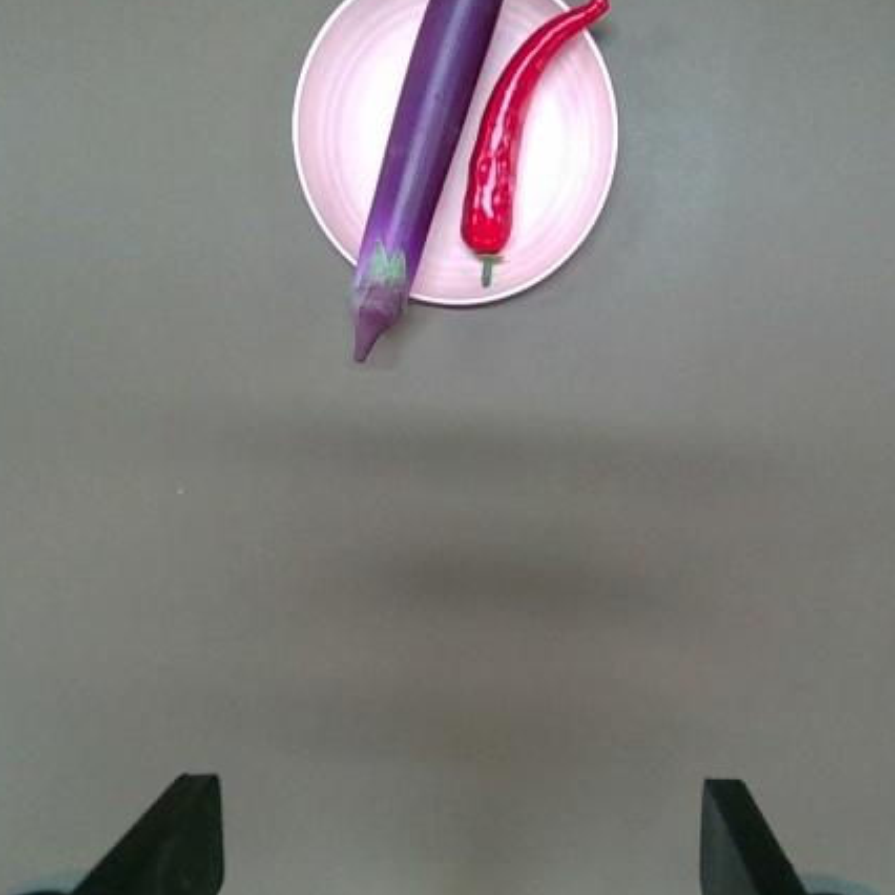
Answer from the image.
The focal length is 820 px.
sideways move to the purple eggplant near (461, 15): 2.2cm left
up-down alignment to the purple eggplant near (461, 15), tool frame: 29.9cm up
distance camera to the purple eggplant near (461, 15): 45.3cm
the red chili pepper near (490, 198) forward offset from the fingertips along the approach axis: 35.7cm
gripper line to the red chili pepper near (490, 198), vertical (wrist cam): 20.9cm up
